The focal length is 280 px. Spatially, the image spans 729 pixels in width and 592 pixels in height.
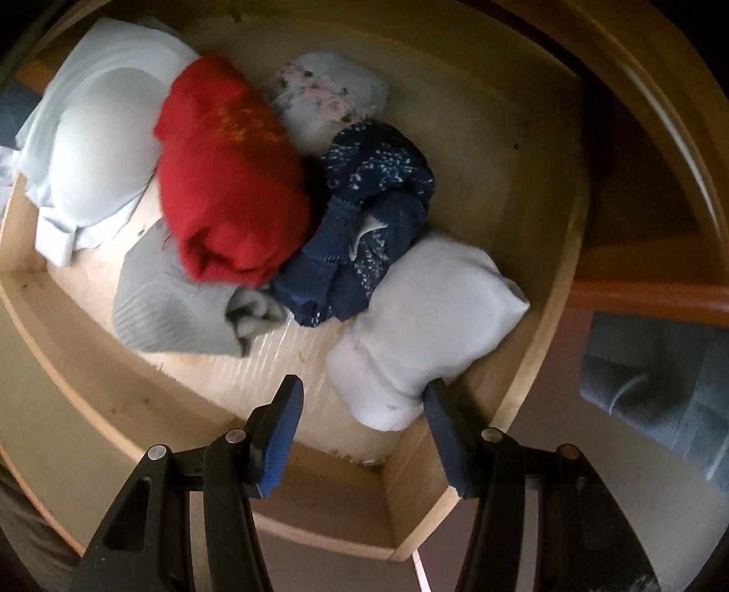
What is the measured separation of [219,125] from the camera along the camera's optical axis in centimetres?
7.7

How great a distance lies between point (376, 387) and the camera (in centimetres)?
11.2

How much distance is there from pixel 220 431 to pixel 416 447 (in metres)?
0.106

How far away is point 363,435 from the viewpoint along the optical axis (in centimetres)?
15.4

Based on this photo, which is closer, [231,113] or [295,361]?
[231,113]

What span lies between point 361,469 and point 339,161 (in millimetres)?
162

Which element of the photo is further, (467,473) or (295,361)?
(295,361)

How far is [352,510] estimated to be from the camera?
11.3 cm

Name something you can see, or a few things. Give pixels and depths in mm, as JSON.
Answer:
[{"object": "open drawer", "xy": [534, 363], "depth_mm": 92}]

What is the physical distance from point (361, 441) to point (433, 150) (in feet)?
0.578

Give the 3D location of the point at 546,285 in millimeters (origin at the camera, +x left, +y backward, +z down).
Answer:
(-74, -96, -10)

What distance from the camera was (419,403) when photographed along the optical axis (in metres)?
0.112

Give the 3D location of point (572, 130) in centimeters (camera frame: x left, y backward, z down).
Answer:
(-11.3, -9.7, -9.8)

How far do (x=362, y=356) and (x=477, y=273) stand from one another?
0.058m

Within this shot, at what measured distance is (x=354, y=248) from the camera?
103 millimetres

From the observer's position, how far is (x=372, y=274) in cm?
11.1

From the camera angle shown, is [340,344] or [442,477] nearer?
[442,477]

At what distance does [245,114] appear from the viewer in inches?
3.20
